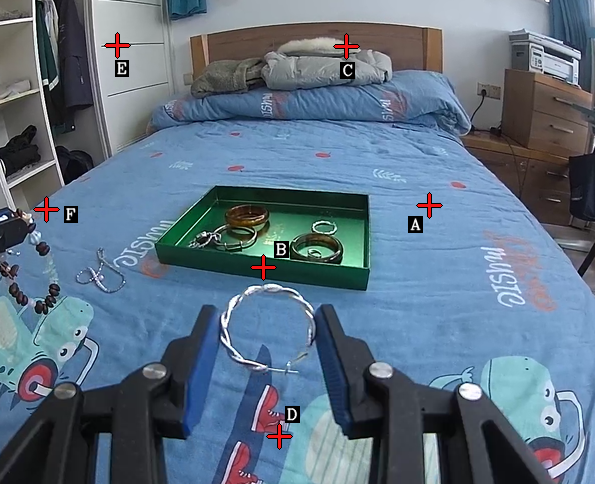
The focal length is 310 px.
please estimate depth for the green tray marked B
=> 38.7 centimeters
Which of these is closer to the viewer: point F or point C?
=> Point F
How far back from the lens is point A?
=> 57.9 centimeters
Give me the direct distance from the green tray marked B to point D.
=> 21.2 centimeters
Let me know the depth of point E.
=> 123.8 centimeters
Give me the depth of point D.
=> 22.4 centimeters
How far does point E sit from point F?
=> 120.6 centimeters
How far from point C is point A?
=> 116.9 centimeters
